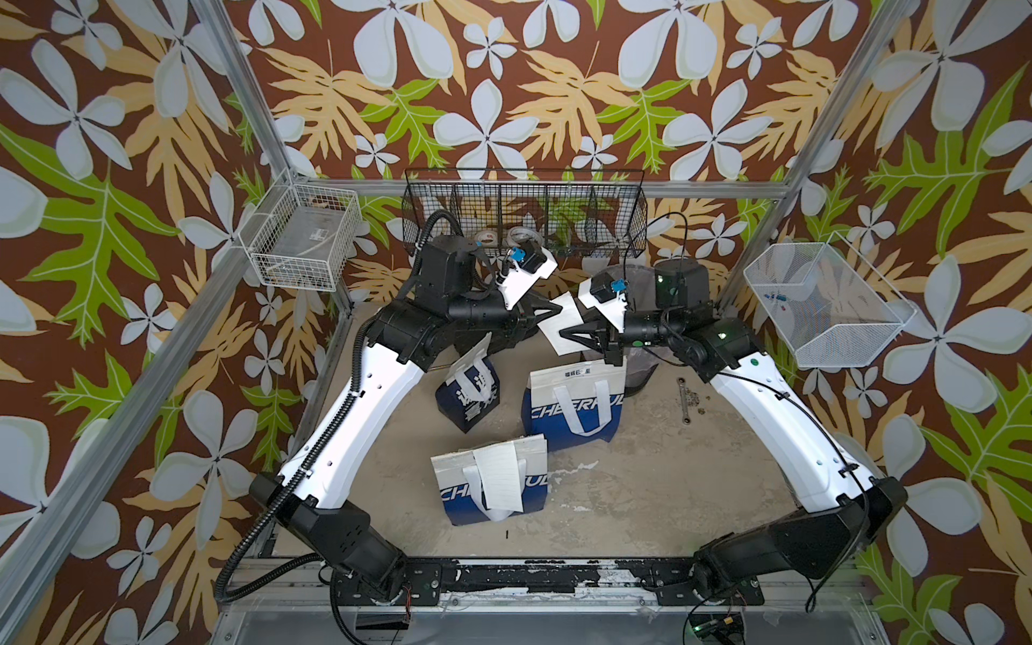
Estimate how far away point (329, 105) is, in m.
0.825
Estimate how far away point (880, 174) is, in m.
0.727
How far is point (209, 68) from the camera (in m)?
0.717
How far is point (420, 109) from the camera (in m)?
0.828
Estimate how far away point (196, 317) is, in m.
0.639
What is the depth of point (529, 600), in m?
0.743
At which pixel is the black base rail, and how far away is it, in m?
(675, 581), 0.758 m
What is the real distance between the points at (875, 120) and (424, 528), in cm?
119.4
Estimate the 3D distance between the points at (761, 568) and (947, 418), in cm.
37.3
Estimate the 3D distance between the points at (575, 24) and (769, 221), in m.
0.678
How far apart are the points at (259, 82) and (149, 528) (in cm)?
82.8
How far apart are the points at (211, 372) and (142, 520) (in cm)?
25.0
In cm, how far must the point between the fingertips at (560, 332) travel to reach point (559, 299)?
7.5
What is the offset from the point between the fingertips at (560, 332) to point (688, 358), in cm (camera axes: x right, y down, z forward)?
15.3, 3.8, -13.8
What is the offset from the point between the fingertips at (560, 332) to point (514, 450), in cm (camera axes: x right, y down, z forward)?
-7.7, 20.0, 1.3
